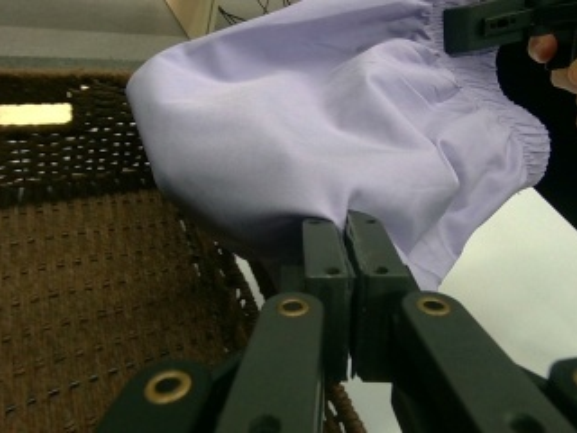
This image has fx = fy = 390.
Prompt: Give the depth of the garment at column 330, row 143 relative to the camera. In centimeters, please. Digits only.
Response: 15.6

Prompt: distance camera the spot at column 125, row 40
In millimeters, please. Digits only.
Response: 1746

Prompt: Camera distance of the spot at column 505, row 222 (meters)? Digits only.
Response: 0.571

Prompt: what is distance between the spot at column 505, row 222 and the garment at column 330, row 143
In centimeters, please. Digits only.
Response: 51.8

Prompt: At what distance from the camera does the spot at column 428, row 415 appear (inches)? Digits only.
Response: 2.4

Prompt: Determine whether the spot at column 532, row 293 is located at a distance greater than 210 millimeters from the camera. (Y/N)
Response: Y

